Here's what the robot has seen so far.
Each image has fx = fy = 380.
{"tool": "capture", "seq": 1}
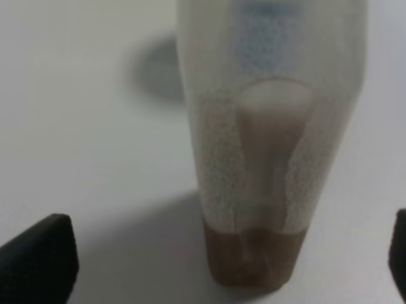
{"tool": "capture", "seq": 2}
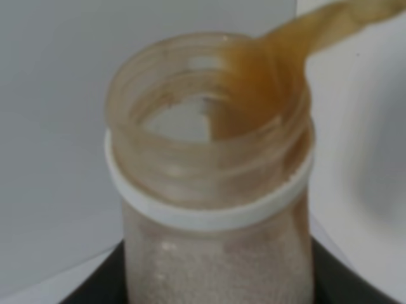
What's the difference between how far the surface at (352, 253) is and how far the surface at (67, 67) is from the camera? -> 8 centimetres
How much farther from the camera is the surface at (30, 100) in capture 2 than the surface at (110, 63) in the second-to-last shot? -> 5 centimetres
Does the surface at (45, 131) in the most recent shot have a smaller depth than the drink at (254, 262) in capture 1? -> No
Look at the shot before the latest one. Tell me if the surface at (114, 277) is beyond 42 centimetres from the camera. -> No
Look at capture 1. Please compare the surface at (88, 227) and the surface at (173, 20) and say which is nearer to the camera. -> The surface at (88, 227)
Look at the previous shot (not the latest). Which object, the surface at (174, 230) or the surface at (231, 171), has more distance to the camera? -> The surface at (174, 230)
